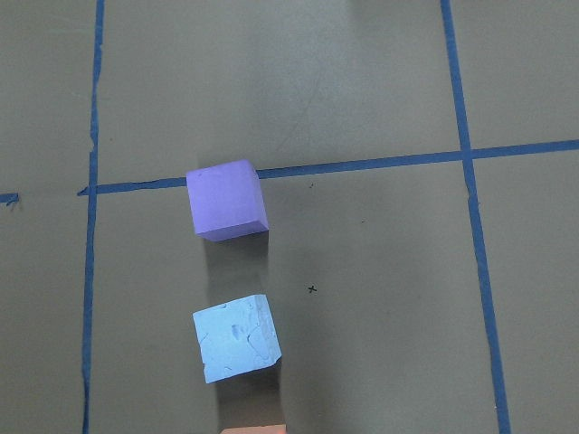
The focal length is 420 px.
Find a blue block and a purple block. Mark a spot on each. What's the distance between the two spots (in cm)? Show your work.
Blue block: at (237, 337), depth: about 36.0 cm
Purple block: at (226, 198), depth: about 38.1 cm
Gap in the image plane: about 12.2 cm
Depth gap = 38.1 - 36.0 = 2.1 cm
Distance = sqrt(gap in the image plane^2 + depth gap^2) = sqrt(12.2^2 + 2.1^2) = 12.4 cm
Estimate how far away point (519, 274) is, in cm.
40.1
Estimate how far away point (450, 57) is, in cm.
44.8
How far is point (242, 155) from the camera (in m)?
0.45
